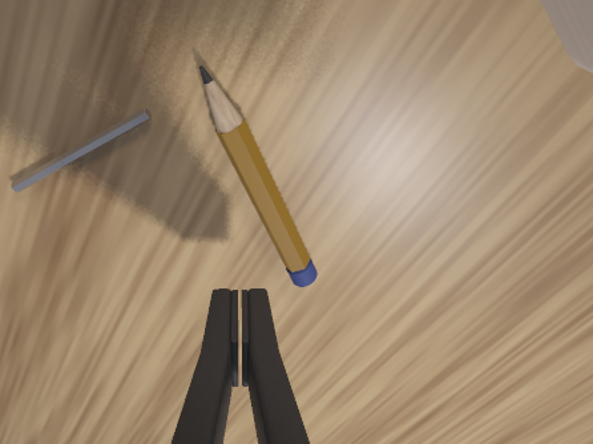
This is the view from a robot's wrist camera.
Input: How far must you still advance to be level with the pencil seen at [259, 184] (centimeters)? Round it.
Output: Around 2 centimeters
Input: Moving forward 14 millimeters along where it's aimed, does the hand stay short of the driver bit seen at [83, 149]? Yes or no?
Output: Yes
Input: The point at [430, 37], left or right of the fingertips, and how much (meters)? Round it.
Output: Right: 0.05 meters
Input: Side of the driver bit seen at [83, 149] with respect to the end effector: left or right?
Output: Left
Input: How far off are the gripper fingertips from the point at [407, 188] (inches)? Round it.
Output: Around 3 inches
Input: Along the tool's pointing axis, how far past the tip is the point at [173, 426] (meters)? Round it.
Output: Around 0.03 meters
